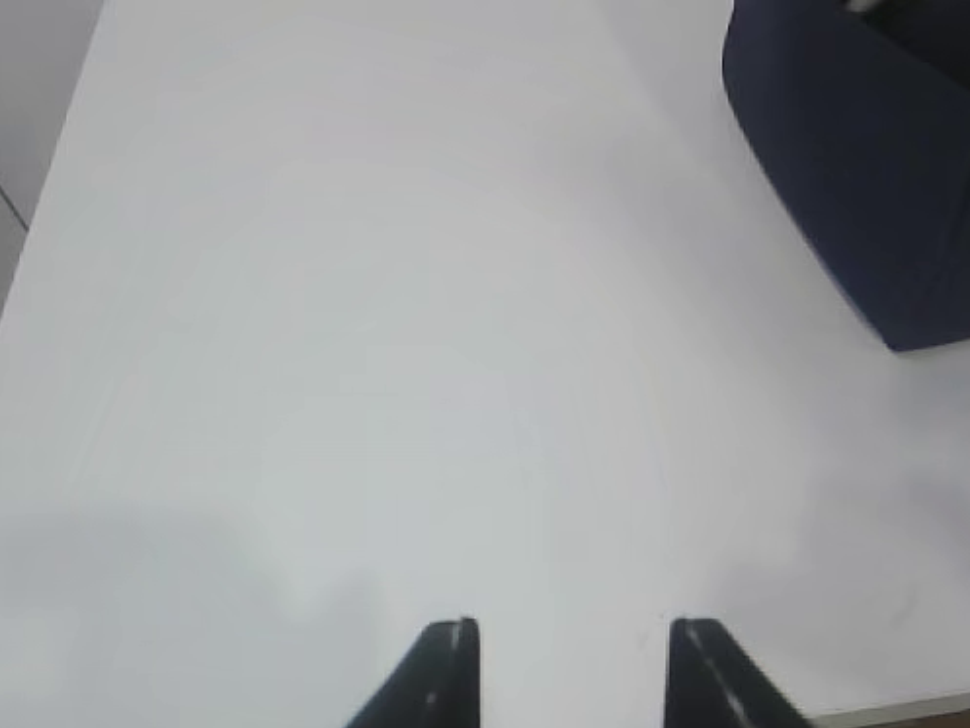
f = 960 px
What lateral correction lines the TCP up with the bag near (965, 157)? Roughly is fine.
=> Close to 14 cm right.
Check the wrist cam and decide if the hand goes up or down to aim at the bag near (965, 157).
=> Up from the camera's view.
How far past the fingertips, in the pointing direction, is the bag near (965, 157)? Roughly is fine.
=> The bag near (965, 157) is 26 cm ahead.
